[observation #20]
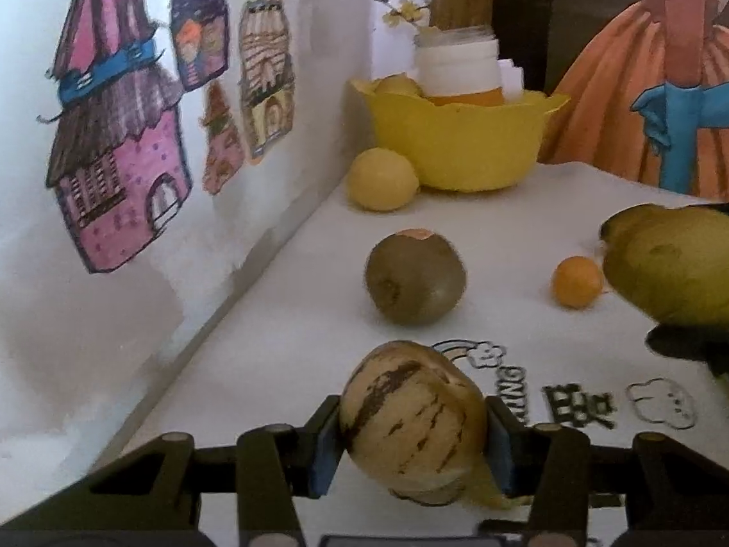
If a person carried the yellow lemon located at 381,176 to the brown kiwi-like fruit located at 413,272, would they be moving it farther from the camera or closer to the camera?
Closer

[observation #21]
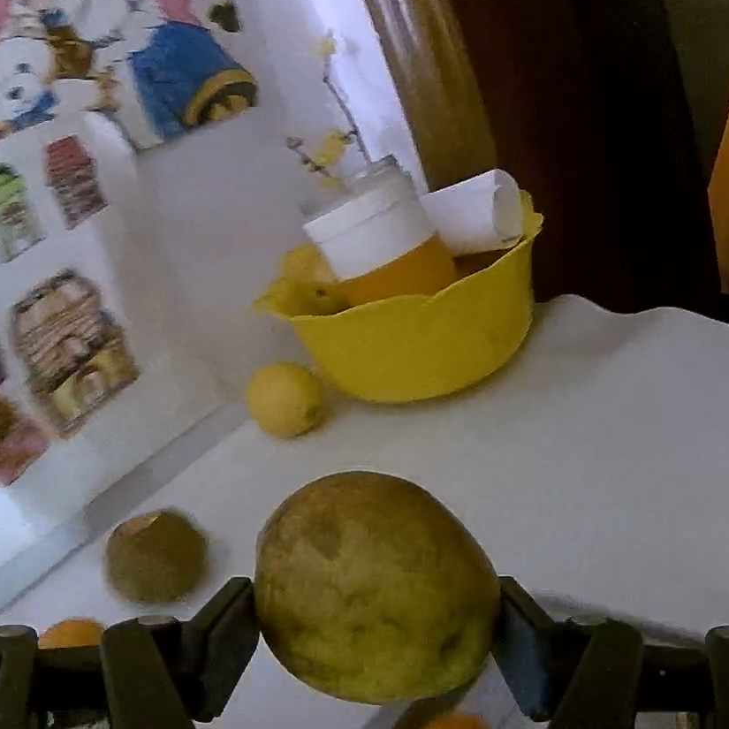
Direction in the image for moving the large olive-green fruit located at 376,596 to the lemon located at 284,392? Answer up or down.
Up

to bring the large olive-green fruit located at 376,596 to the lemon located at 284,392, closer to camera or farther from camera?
Farther

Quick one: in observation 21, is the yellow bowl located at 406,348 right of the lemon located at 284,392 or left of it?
Right

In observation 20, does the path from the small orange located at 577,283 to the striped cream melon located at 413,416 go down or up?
Down

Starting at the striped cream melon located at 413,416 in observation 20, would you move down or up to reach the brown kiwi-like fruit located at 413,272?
Up

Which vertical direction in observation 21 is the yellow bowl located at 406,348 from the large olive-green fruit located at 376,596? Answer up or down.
Up

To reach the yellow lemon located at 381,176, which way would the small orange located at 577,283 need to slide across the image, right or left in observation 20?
Left

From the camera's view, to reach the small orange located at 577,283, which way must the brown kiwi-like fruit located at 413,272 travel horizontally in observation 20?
Right

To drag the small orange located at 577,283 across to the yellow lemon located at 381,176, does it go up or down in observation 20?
Up

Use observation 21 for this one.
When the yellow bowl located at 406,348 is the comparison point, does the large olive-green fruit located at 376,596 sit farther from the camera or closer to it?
Closer

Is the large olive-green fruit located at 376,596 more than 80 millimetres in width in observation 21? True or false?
False

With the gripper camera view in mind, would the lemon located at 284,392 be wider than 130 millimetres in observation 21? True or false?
False

